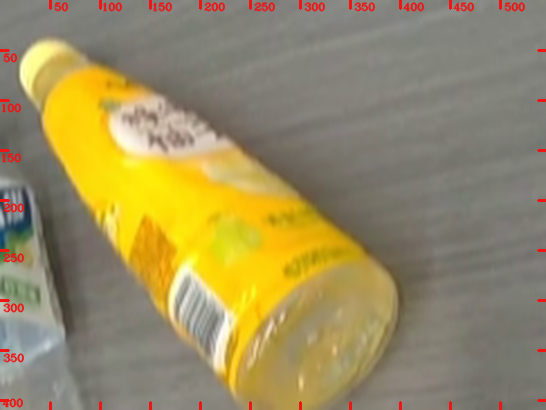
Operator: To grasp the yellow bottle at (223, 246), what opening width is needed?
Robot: 6.0 centimeters
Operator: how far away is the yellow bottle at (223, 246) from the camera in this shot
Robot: 29.0 centimeters
